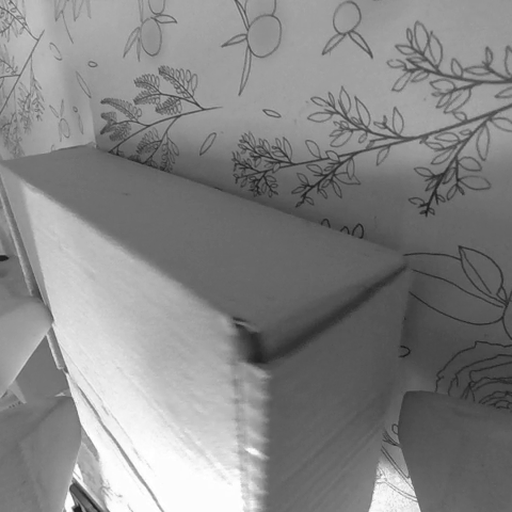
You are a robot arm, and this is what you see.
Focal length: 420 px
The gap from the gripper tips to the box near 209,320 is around 3 centimeters.
